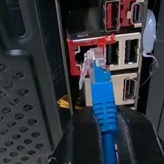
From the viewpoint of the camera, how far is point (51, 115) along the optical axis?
5.84 inches

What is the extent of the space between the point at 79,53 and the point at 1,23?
0.038 meters

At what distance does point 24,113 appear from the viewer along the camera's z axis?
0.466ft

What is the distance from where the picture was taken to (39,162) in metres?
0.173

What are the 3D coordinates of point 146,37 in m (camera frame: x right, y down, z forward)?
(0.030, -0.020, 0.128)

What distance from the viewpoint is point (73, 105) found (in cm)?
14.9

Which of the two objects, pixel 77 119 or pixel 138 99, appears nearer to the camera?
pixel 77 119

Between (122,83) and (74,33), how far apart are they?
39mm

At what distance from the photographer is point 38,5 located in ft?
0.361

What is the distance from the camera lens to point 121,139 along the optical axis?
2.97 inches

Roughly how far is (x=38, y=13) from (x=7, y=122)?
0.064 m

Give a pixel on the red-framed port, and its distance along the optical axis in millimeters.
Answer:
(81,51), 128 millimeters

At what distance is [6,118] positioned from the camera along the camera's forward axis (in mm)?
143

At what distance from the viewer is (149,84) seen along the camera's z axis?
147mm

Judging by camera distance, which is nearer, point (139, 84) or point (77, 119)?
point (77, 119)

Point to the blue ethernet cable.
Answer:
(102, 105)

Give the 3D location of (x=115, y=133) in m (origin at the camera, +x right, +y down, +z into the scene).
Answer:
(0.010, 0.016, 0.082)

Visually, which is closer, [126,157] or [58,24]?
[126,157]
